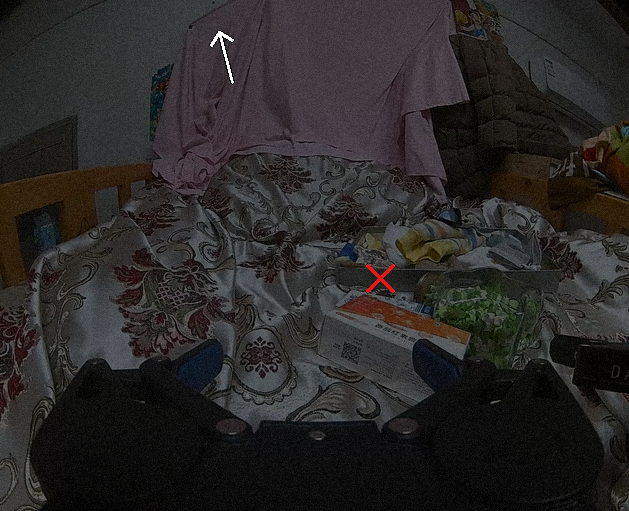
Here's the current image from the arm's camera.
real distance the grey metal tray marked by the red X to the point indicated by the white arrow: 128.6 centimetres
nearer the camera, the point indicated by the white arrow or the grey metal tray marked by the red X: The grey metal tray marked by the red X
